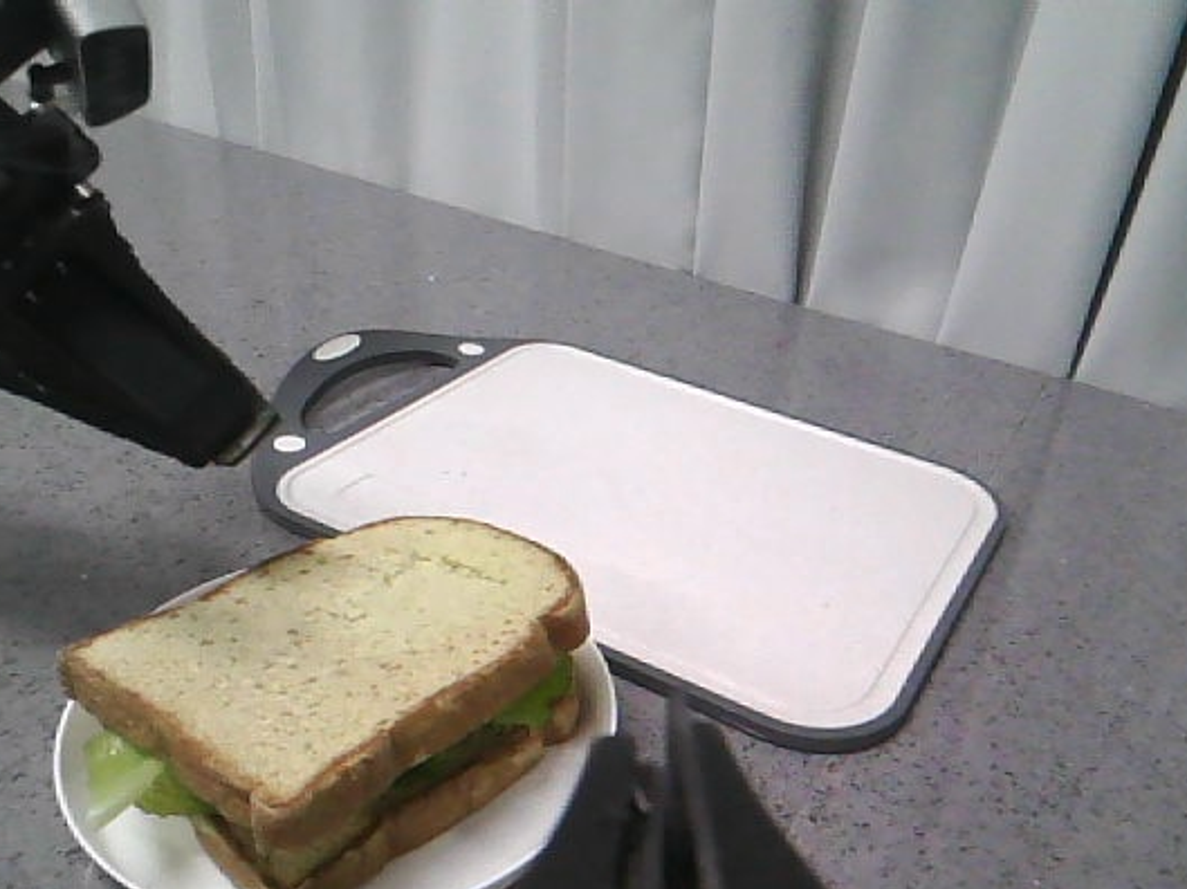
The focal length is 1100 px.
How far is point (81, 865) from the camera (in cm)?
34.5
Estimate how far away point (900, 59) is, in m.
0.703
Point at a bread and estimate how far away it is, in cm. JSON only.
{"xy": [290, 690], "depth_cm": 32.3}
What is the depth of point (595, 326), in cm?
73.9
